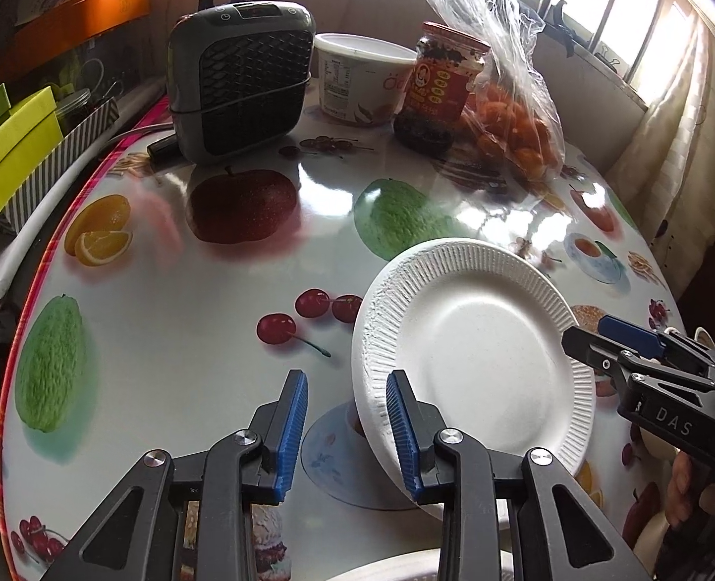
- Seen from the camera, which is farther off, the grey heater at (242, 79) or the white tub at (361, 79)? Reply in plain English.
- For the grey heater at (242, 79) versus the white tub at (361, 79), the deeper object is the white tub.
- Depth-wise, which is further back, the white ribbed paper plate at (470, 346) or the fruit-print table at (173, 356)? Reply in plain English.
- When the white ribbed paper plate at (470, 346) and the fruit-print table at (173, 356) are compared by camera distance, the farther is the white ribbed paper plate.
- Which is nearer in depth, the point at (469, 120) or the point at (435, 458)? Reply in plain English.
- Between the point at (469, 120) and the point at (435, 458), the one closer to the camera is the point at (435, 458).
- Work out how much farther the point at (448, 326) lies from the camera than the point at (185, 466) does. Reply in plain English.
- Subtracting the depth of the point at (185, 466) from that of the point at (448, 326) gives 10.6 centimetres.
